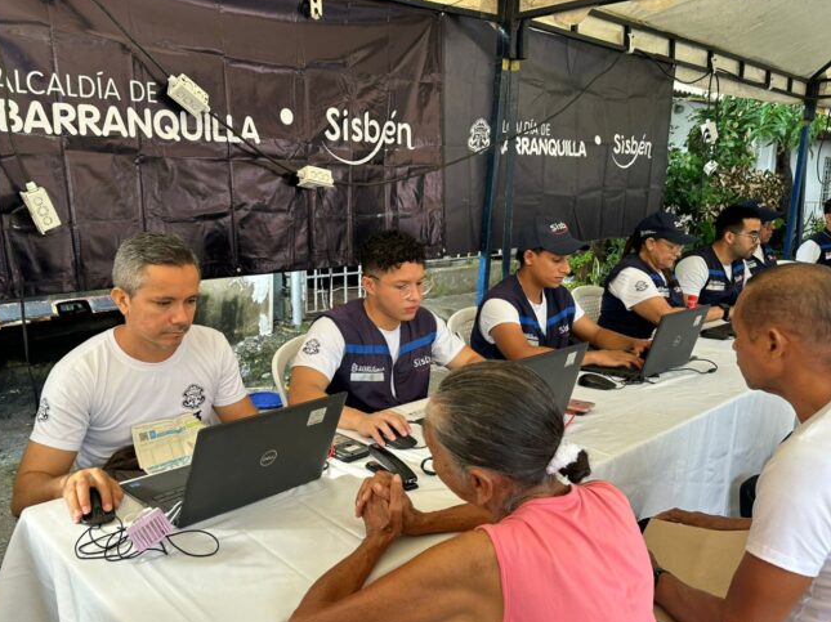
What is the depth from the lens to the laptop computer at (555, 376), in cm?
197.3
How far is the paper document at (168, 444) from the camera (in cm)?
175.1
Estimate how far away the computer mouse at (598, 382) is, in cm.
250.8
